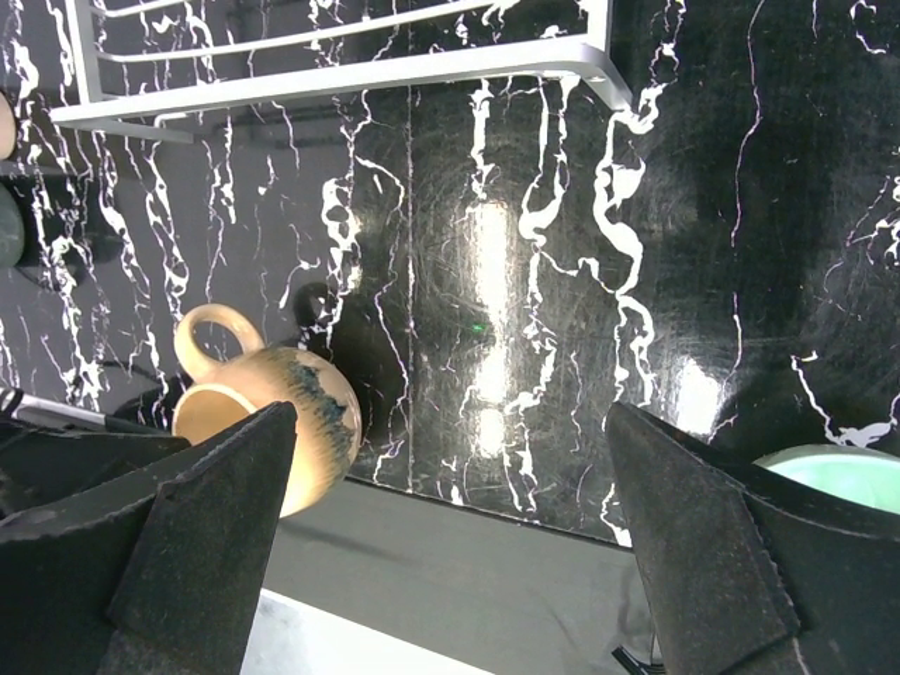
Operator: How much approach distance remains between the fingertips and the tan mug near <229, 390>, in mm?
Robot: 90 millimeters
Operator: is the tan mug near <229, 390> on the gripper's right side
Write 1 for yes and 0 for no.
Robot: 0
